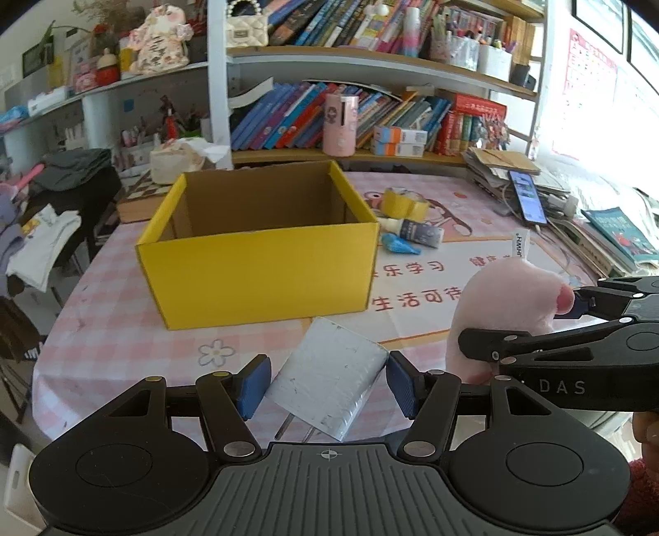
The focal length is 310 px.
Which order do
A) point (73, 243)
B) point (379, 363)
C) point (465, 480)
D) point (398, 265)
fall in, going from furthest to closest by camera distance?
point (73, 243) > point (398, 265) > point (379, 363) > point (465, 480)

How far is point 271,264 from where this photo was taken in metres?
0.293

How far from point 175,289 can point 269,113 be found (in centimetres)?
63.0

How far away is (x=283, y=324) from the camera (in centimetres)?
34.2

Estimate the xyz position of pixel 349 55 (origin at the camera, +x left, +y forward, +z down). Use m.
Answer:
(-0.046, 0.616, -0.578)

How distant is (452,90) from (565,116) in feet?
2.282

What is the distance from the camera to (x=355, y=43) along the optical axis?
622 millimetres

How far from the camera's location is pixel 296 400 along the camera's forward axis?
12.7cm

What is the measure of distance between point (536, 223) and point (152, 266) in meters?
0.736

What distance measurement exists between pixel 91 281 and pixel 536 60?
1270 mm

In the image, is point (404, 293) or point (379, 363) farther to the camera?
point (404, 293)

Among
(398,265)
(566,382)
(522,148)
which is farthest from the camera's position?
(522,148)

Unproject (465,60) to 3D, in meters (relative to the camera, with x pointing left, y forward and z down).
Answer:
(-0.358, 0.598, -0.596)

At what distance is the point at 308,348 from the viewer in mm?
142

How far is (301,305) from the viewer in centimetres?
33.6

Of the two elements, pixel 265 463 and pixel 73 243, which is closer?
pixel 265 463

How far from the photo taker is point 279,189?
455mm

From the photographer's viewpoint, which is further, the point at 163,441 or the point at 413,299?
the point at 413,299

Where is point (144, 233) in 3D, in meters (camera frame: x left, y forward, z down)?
(0.185, 0.262, -0.051)

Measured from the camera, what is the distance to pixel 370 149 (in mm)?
800

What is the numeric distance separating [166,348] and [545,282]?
0.353 m

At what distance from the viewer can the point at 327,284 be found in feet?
1.065

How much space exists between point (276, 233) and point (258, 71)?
2.698 ft
